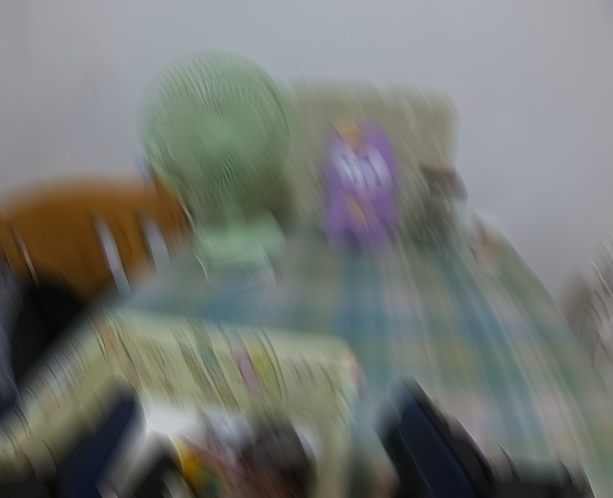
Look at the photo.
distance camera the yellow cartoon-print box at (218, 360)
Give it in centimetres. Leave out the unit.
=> 21.1
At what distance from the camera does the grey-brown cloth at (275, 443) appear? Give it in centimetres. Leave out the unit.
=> 18.5
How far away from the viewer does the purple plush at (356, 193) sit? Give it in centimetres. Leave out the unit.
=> 54.5
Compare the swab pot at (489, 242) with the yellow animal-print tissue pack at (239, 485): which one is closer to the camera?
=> yellow animal-print tissue pack
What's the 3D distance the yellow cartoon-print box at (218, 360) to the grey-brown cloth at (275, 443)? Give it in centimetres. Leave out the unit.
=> 7.2
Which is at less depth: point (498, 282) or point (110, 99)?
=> point (498, 282)
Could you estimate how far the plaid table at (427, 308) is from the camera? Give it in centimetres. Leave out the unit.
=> 40.5
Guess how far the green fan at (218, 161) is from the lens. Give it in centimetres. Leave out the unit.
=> 43.8
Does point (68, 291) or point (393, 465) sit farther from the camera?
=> point (68, 291)
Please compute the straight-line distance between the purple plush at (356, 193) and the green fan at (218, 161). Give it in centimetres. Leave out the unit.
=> 23.7
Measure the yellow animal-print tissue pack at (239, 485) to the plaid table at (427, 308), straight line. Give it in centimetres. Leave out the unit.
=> 34.0
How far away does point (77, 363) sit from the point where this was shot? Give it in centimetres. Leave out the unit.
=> 17.6
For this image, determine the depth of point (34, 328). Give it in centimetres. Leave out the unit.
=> 53.8
